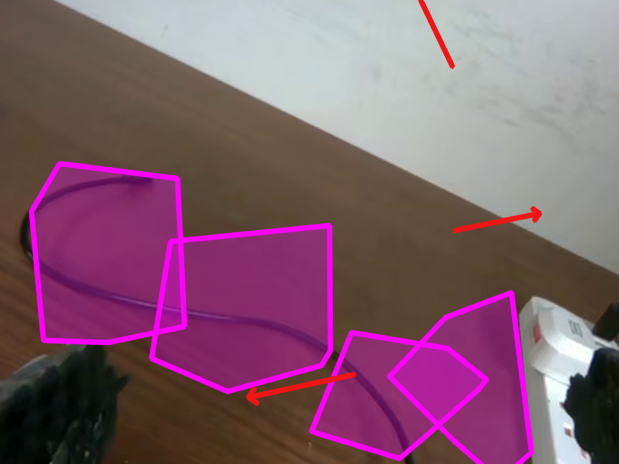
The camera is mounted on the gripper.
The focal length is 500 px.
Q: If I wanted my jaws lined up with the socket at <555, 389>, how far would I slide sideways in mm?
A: right: 146 mm
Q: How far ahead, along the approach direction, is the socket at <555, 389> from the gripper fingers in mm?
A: about 192 mm
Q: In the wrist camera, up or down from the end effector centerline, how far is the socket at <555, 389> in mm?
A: down: 209 mm
